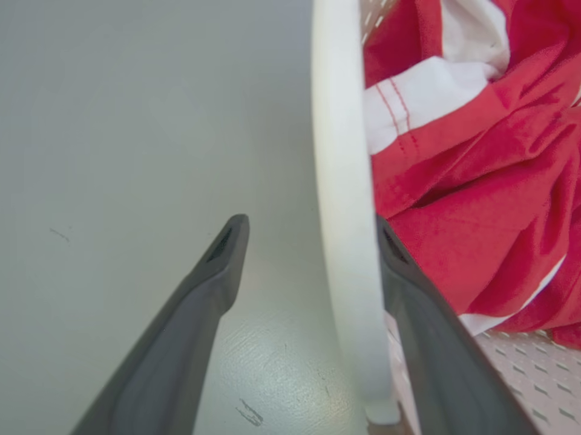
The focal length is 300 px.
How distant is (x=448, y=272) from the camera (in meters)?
0.121

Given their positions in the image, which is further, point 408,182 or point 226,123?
point 226,123

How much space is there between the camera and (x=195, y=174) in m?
0.196

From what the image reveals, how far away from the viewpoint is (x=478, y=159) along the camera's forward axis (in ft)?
0.361

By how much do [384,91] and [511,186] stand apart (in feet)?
0.205

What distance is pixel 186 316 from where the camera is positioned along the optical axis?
0.069 meters

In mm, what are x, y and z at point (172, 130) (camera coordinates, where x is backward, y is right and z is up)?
(-194, -78, 58)

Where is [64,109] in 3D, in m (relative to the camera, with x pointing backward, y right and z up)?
(-0.191, -0.150, 0.072)

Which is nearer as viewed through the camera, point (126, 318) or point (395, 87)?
point (395, 87)

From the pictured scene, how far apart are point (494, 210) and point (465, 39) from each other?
0.213 feet

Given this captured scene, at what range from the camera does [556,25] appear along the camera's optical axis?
0.353 ft

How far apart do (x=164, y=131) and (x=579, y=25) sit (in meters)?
0.216

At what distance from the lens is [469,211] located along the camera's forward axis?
0.113 m

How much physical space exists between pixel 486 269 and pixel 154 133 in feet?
0.660

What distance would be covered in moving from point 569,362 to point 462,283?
0.089 metres

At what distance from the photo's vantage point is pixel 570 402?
0.123 meters

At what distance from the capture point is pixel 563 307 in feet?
0.420

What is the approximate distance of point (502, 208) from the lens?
109mm

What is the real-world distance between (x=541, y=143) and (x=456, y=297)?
0.225ft

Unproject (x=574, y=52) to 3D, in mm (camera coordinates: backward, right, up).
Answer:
(-104, 110, 64)

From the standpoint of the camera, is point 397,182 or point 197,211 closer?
point 397,182
